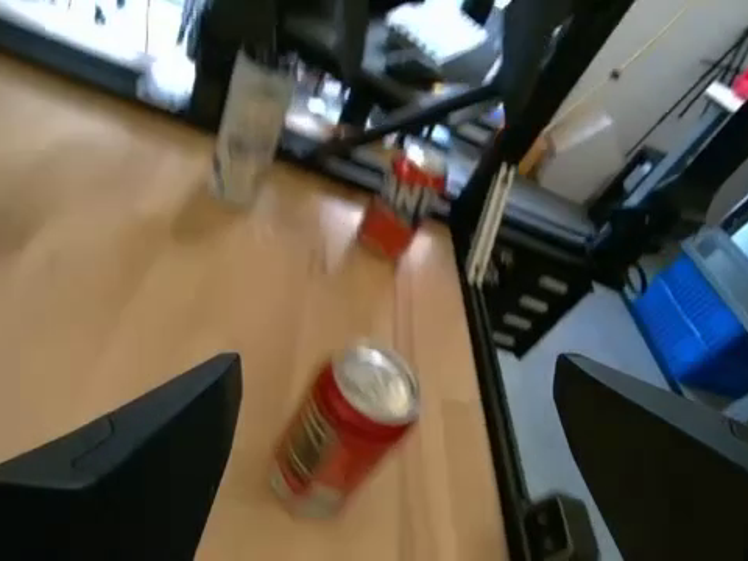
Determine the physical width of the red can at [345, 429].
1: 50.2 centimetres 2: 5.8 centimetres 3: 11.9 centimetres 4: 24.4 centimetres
2
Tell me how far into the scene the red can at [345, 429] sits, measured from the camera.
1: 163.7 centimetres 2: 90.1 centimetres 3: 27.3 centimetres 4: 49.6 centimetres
3
